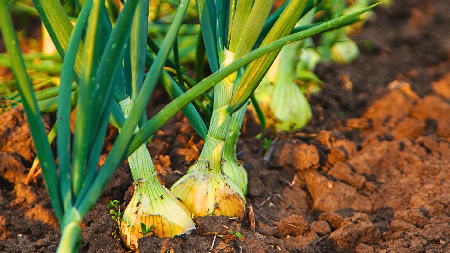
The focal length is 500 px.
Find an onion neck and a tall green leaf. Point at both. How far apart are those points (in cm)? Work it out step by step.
Onion neck: at (218, 124), depth ≈ 56.2 cm
Tall green leaf: at (223, 74), depth ≈ 45.4 cm
Offset in the image plane ≈ 4.5 cm
Depth offset = 56.2 − 45.4 = 10.8 cm
Total distance = √(offset in the image plane² + depth offset²) = √(4.5² + 10.8²) = 11.7 cm
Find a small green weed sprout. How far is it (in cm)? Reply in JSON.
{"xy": [114, 213], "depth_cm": 55.0}
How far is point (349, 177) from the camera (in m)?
0.71
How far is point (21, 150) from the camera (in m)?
0.65
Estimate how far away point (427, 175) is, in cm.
73.8
